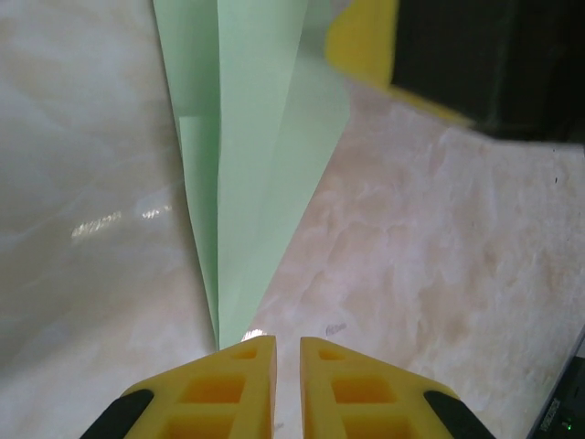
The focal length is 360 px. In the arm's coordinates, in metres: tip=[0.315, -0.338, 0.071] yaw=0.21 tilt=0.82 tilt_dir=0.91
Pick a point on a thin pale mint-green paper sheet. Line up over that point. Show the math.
Thin pale mint-green paper sheet: at (279, 125)
Spot straight below the gripper: (196, 316)
Gap right in the picture ≈ 0.036 m
Gap up in the picture ≈ 0.079 m
Picture right, in the arm's axes = (cos(yaw), sin(yaw)) = (cos(0.21), sin(0.21)) = (0.978, 0.208)
Picture up, in the arm's axes = (-sin(yaw), cos(yaw)) = (-0.208, 0.978)
Move = gap right × picture right + gap up × picture up = 0.036 × (0.978, 0.208) + 0.079 × (-0.208, 0.978) = (0.019, 0.085) m
Goal = tip + move = (0.315, -0.338) + (0.019, 0.085) = (0.334, -0.253) m
Length of the move = √(0.019² + 0.085²) = 0.087 m
Lined up before the move (within 0.02 m)? 0.087 ≥ 0.02, so no
